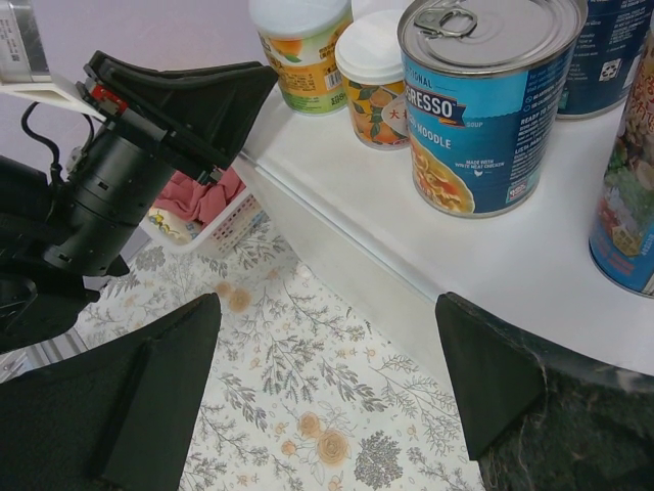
Seen from the camera, pixel (582, 73) lies at a depth of 0.236 m.
Seen from the camera, pixel (267, 261) lies at a depth of 0.658 m.
Seen from the camera, pixel (428, 288) lies at a depth of 0.241 m.
Seen from the camera, pixel (83, 38) lies at a depth of 0.576 m.
Seen from the camera, pixel (379, 127) lies at a depth of 0.287 m.
Seen from the camera, pixel (567, 15) lies at a depth of 0.175 m.
Looking through the camera, pixel (151, 270) is about 0.721 m away.
The straight-line distance between pixel (582, 73) and pixel (267, 261) is 0.508 m.
